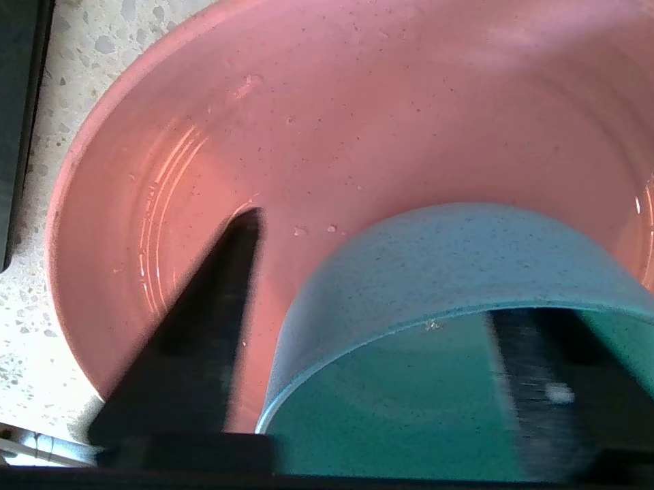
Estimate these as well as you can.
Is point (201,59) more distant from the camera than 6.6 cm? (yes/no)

yes

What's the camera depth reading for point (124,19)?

10.5 cm

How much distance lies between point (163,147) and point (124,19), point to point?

3.1 cm

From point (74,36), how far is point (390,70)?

7.7 cm

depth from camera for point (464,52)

10.5 cm

